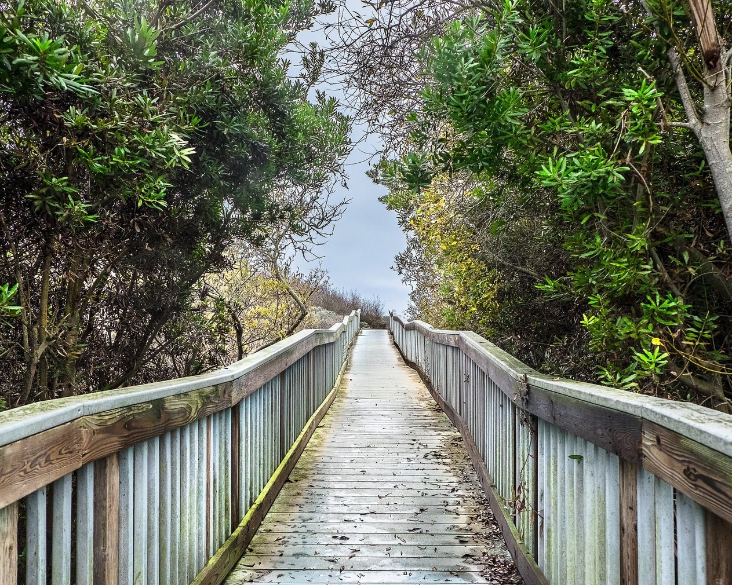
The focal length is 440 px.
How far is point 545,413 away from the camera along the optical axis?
1995 mm

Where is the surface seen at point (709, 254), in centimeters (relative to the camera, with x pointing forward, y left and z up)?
(248, -192, 21)

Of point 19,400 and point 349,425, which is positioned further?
point 349,425

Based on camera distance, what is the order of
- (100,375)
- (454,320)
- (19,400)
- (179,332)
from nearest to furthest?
1. (19,400)
2. (100,375)
3. (179,332)
4. (454,320)

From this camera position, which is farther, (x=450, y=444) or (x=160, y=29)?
(x=450, y=444)

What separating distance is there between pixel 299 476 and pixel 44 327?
2.22 metres

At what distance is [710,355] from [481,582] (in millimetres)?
1687

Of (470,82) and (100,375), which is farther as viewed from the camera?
(100,375)

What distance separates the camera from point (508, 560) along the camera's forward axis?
2.52 metres

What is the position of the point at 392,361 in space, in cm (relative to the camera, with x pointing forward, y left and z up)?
(1192, -72, -186)

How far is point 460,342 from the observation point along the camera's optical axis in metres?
4.43

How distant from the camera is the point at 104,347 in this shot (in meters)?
3.32

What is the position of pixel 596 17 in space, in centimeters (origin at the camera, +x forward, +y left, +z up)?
(242, -126, 150)

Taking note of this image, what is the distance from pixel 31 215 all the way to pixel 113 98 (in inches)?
29.5

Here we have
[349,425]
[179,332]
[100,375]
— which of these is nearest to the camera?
[100,375]

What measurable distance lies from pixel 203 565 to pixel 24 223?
1.97 metres

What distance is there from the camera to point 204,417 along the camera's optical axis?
208cm

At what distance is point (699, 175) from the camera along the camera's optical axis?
239cm

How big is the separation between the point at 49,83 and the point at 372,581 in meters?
2.88

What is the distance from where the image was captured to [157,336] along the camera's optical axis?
157 inches

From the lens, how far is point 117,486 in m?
1.41

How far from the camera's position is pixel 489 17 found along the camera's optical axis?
9.72ft

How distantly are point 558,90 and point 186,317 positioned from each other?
3586 mm
